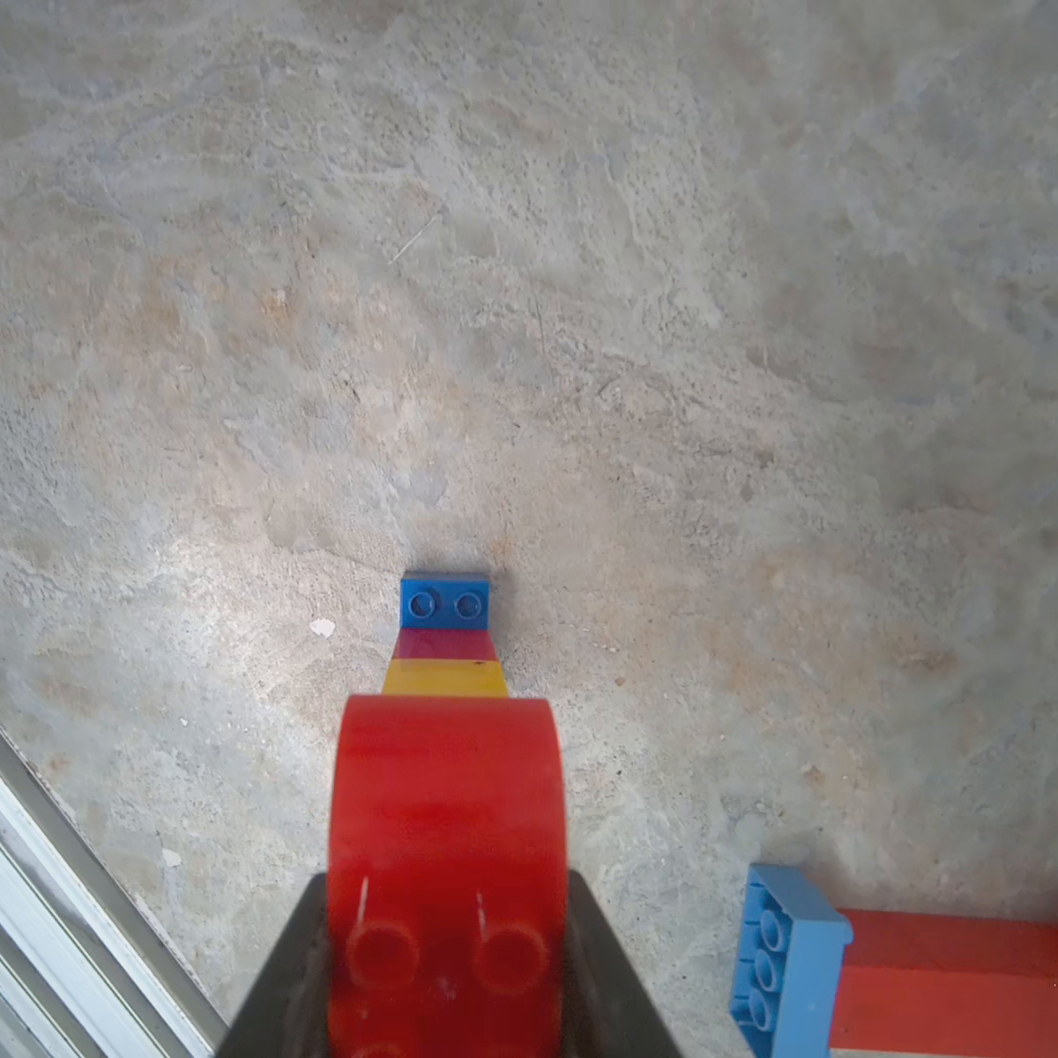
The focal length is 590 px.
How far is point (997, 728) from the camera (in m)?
0.24
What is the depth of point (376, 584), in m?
0.23
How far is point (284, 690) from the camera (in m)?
0.23
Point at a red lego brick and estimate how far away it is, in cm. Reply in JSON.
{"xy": [446, 868], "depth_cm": 7.4}
